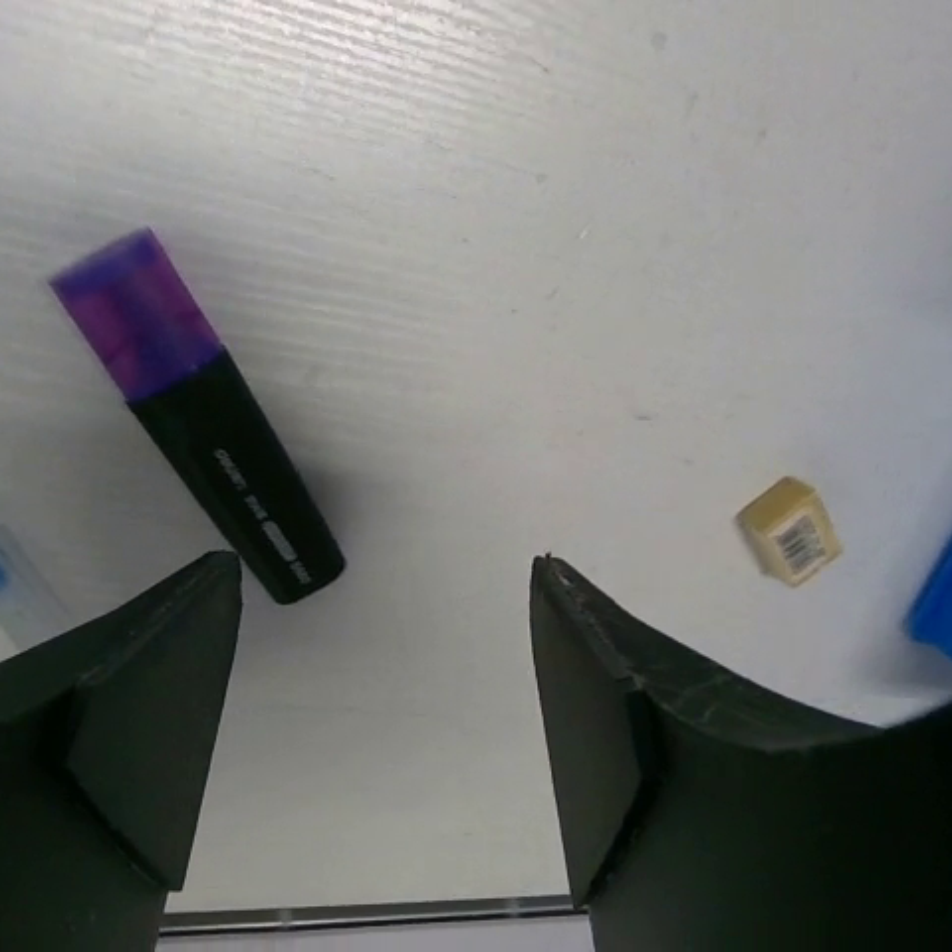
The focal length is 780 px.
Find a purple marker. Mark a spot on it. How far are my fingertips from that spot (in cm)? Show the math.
Where the fingertips would meet: pixel (381, 571), depth ~ 14.9 cm
Purple marker: pixel (127, 298), depth ~ 17.5 cm
Forward = object depth - fingertip depth = 17.5 - 14.9 = 2.6 cm
Right of the fingertips ~ -5.8 cm
Down from the fingertips ~ -5.8 cm
Straight-line distance = sqrt(forward**2 + right**2 + down**2) = sqrt(2.6**2 + (-5.8)**2 + (-5.8)**2) = 8.6 cm
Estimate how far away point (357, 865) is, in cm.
28.9
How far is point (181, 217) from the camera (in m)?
0.184
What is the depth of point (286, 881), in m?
0.283
